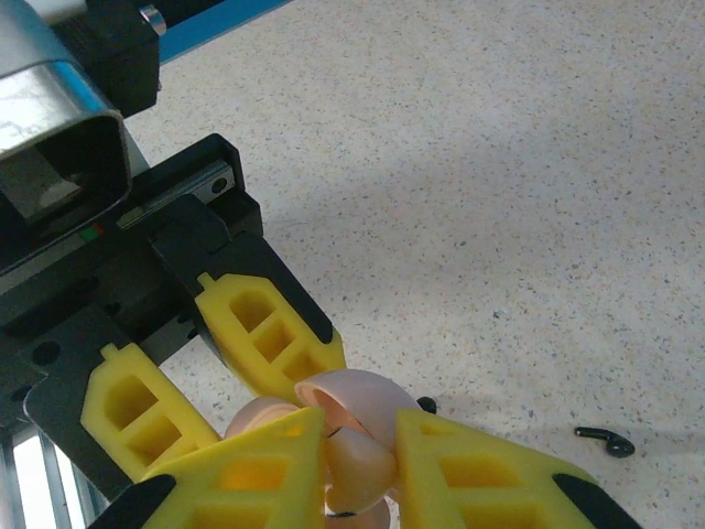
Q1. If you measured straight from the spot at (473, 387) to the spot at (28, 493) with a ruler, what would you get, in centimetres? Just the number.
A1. 32.8

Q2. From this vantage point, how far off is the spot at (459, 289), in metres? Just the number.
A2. 0.333

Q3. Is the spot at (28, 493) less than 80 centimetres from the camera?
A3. Yes

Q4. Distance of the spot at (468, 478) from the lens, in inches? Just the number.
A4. 2.8

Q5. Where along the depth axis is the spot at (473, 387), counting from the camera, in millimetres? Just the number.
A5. 299

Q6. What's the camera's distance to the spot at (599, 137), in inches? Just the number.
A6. 14.9

